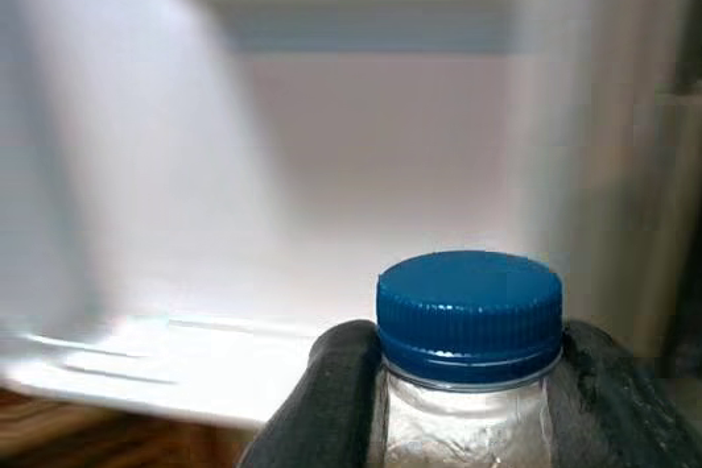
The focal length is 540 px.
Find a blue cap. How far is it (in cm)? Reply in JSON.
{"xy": [467, 317], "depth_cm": 7.3}
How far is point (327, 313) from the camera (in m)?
0.30
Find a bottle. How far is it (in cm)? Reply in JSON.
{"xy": [467, 347], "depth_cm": 7.4}
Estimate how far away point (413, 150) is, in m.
0.26
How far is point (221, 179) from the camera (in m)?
0.29
